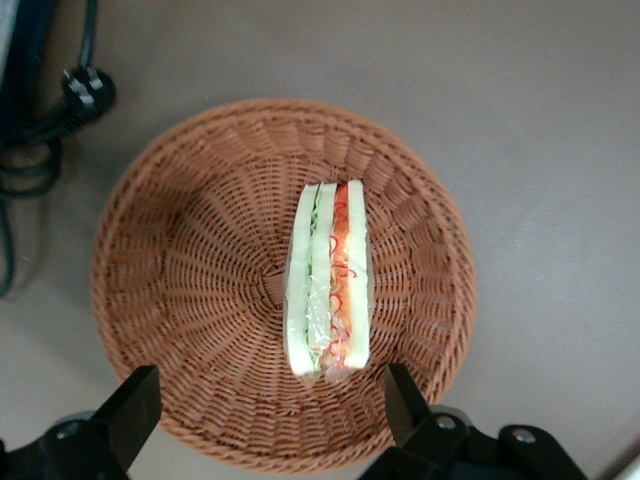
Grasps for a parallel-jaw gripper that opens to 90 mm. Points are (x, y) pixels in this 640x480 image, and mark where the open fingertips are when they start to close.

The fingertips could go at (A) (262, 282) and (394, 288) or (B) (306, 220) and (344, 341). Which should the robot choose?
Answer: A

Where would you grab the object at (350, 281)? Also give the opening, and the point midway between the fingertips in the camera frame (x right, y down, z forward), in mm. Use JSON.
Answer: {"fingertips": [[269, 275], [383, 270]], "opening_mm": 77, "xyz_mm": [2, 19, 262]}

